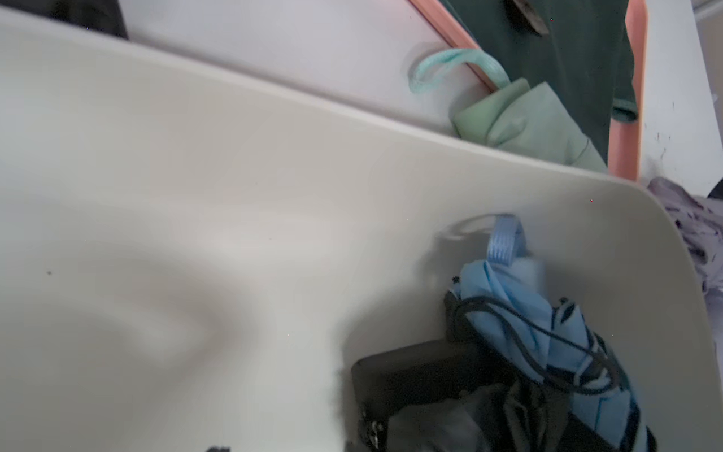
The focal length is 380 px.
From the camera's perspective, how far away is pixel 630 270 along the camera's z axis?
0.20 m

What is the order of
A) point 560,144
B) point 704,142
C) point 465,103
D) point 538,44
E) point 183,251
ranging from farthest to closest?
point 704,142 → point 538,44 → point 465,103 → point 560,144 → point 183,251

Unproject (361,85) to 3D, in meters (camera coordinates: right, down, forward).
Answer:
(-0.002, -0.068, 0.205)

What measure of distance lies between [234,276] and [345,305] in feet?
0.17

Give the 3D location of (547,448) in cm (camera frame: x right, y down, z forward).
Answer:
(5.8, 6.8, 13.4)

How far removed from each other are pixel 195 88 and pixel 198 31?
101 millimetres

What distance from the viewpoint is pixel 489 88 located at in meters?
0.28

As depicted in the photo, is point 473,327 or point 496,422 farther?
point 473,327

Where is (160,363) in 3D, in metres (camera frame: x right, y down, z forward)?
(-0.068, 0.044, 0.117)

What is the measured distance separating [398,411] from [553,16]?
0.32m

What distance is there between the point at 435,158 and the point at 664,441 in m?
0.16

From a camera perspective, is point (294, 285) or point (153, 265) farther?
point (294, 285)

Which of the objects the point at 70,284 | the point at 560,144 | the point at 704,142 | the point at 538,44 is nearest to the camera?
the point at 70,284

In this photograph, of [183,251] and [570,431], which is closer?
[183,251]

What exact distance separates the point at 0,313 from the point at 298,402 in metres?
0.10

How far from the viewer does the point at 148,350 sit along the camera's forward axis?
115 mm

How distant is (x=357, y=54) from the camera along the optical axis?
0.21 m

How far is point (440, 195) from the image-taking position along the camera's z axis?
5.88 inches

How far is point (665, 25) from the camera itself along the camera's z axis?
53.9 centimetres

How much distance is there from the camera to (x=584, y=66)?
0.34 meters

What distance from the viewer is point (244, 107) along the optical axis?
80 millimetres

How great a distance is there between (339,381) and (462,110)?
0.570 feet

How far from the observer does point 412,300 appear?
192mm
